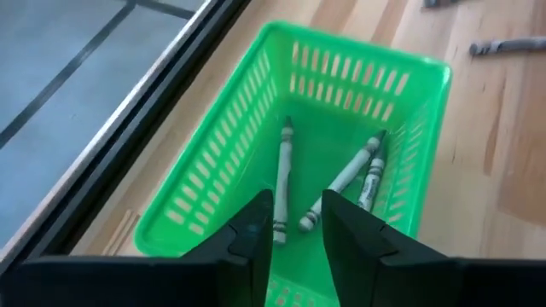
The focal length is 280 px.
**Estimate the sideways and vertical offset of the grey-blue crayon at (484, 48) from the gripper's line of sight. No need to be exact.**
16 cm to the right / 6 cm up

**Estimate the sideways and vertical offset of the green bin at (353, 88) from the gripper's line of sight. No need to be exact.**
4 cm to the right / 4 cm up

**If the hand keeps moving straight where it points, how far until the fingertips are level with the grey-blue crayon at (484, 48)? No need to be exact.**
14 cm

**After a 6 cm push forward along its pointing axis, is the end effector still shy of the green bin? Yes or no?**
yes

